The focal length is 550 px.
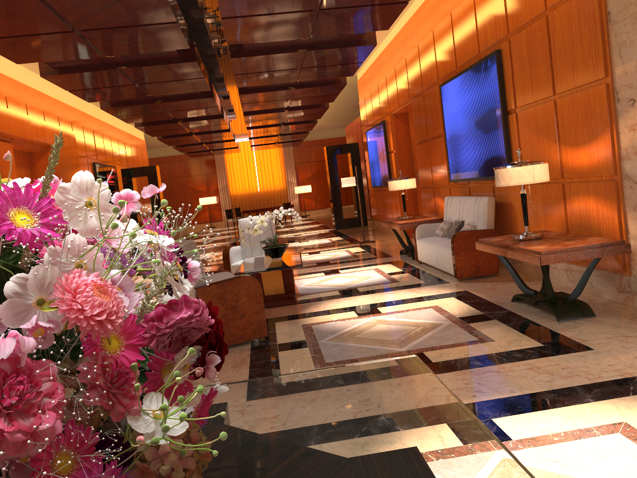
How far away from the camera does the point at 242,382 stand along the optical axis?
1572 mm

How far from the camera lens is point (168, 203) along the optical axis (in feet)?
89.2

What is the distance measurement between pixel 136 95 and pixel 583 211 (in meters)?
7.61

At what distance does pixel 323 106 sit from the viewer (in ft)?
45.5

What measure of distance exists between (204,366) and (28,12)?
5645 mm

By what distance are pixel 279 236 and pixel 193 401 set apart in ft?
49.7

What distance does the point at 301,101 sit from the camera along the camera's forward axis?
40.8ft

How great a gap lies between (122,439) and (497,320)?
14.2 feet

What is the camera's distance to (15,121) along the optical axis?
360 inches

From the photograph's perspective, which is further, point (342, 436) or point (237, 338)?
point (237, 338)

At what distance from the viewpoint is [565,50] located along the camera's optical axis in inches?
195

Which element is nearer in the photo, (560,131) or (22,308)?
(22,308)

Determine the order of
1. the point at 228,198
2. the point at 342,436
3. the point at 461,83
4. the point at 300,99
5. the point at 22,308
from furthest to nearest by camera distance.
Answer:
the point at 228,198
the point at 300,99
the point at 461,83
the point at 342,436
the point at 22,308

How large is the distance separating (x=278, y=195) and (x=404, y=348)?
23.7 meters

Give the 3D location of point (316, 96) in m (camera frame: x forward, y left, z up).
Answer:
(12.11, 0.03, 2.64)

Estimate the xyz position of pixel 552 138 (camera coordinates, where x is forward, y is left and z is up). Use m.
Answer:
(5.37, -2.28, 0.76)

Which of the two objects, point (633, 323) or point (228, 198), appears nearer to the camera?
point (633, 323)

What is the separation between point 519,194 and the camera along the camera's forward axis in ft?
20.3

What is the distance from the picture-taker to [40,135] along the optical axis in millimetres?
10169

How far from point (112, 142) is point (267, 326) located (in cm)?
1219

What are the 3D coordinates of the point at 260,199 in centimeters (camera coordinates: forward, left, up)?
(2751, 287, 87)

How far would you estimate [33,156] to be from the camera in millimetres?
10792

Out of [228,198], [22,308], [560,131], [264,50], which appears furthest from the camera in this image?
[228,198]
